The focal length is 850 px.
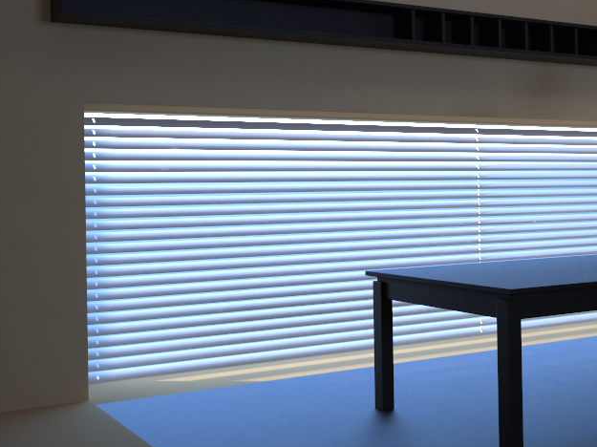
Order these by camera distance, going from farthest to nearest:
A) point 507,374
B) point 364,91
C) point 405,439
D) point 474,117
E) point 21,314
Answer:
1. point 474,117
2. point 364,91
3. point 21,314
4. point 405,439
5. point 507,374

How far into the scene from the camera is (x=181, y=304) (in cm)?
457

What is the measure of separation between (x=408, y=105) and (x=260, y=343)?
1.61 m

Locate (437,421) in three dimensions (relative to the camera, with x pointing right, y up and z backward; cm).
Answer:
(57, -82, -355)

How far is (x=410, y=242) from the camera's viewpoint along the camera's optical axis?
536 cm

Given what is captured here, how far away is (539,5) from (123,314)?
127 inches

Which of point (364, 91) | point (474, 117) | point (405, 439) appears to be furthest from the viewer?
point (474, 117)

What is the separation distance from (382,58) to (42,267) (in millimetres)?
2206

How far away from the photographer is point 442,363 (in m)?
4.73

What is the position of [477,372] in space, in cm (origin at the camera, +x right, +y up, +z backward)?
(93, -78, -450)

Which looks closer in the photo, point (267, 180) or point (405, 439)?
point (405, 439)

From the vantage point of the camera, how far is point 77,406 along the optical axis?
12.7ft

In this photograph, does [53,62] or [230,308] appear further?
[230,308]

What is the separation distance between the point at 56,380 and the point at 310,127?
204 centimetres

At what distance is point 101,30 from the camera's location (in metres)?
3.96

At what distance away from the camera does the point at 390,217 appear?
5254 mm

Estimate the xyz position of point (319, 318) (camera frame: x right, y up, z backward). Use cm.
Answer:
(12, -56, -503)

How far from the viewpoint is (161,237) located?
4507 mm

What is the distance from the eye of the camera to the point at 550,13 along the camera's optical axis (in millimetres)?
5430

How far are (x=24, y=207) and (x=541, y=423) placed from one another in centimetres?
241

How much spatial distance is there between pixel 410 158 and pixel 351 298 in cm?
96

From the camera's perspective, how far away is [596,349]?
201 inches
